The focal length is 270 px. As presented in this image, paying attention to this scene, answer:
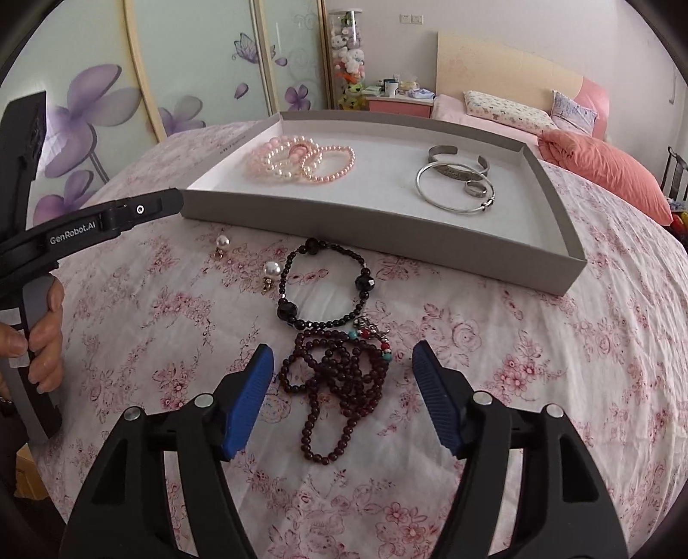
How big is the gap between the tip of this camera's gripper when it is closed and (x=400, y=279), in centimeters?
5.5

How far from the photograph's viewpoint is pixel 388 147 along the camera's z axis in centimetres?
26.9

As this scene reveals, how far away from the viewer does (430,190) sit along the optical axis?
21.0 centimetres

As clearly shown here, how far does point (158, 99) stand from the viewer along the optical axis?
0.640 metres

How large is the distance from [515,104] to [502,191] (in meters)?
1.857

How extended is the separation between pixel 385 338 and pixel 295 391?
0.167 ft

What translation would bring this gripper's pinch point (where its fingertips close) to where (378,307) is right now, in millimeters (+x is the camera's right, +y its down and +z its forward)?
(18, -21, 14)

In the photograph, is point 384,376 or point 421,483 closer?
point 421,483

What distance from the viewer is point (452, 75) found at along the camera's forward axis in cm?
138.3

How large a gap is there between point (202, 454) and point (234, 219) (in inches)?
6.82

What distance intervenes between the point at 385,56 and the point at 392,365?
225.2cm

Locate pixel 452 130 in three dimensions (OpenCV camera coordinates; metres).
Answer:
(0.127, -0.173, 0.256)

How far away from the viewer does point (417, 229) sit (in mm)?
140

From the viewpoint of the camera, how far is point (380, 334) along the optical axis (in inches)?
5.16

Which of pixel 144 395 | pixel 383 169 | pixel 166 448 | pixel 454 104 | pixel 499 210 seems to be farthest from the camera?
pixel 454 104

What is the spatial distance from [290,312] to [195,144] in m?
0.417

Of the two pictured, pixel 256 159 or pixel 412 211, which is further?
pixel 256 159

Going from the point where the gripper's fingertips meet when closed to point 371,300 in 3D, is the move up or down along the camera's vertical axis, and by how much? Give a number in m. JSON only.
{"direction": "up", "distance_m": 0.025}

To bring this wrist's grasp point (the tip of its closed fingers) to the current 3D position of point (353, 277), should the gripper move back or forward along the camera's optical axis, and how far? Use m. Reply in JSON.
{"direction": "forward", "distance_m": 0.028}

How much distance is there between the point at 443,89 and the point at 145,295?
214.7 cm

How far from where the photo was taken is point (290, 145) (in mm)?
257

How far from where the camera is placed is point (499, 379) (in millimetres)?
110

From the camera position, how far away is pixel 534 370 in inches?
4.29

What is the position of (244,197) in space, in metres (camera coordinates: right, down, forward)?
(-0.067, -0.056, 0.167)

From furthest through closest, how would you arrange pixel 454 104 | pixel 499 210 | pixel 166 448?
1. pixel 454 104
2. pixel 499 210
3. pixel 166 448

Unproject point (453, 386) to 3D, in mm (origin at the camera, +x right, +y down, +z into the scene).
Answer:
(37, 36, 78)

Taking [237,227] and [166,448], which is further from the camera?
[237,227]
